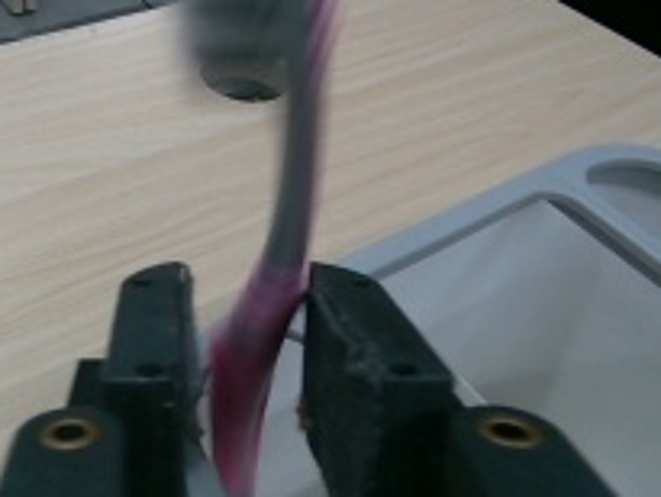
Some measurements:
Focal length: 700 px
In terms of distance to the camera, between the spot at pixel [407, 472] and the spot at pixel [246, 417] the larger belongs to the spot at pixel [246, 417].
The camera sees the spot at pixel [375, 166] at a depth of 35.4 centimetres.
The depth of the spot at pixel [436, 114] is 39.7 centimetres.
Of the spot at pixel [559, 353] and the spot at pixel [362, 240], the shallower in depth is the spot at pixel [559, 353].
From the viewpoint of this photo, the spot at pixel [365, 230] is 31.9 centimetres away.
